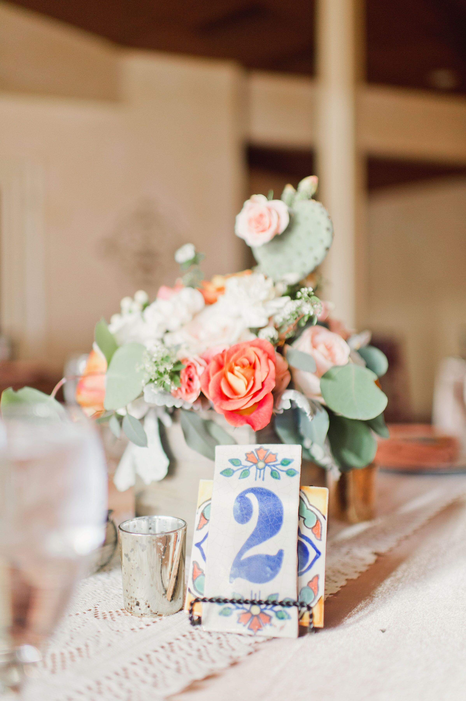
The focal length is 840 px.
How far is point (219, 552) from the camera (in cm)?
60.5
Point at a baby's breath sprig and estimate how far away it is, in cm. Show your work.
Location: (297, 312)
Edge pixels: (278, 334), (314, 294)
Apparent size = √((314 - 278)² + (334 - 294)²) = 54 px
Actual size ≈ 4.7 cm
Depth = focal length · actual size / apparent size = 840 · 4.7 / 54 = 73.1 cm
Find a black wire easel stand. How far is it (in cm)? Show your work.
Location: (248, 601)
Edge pixels: (190, 605), (311, 608)
Apparent size = √((311 - 190)² + (608 - 605)²) = 121 px
Actual size ≈ 8.4 cm
Depth = focal length · actual size / apparent size = 840 · 8.4 / 121 = 58.3 cm
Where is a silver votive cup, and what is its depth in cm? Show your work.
Location: (152, 564)
Edge pixels: (152, 516), (152, 616)
Apparent size = 616 - 516 = 100 px
Actual size ≈ 7.3 cm
Depth = focal length · actual size / apparent size = 840 · 7.3 / 100 = 61.3 cm
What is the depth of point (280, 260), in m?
0.810
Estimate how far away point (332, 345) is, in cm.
73.1
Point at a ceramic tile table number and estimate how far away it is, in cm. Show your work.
Location: (254, 539)
Edge pixels: (250, 634), (258, 445)
Apparent size = √((258 - 250)² + (634 - 445)²) = 189 px
Actual size ≈ 13.7 cm
Depth = focal length · actual size / apparent size = 840 · 13.7 / 189 = 60.9 cm
